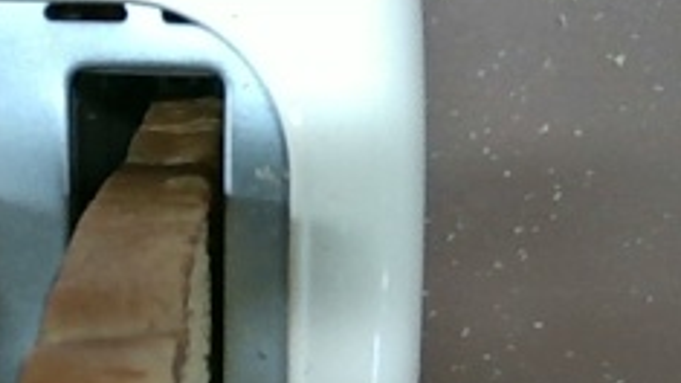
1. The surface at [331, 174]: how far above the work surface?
16.1 cm.
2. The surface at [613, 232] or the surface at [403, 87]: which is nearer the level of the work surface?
The surface at [613, 232].
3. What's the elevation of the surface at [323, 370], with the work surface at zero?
16.2 cm.
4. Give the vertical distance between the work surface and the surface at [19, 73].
15.8 cm.
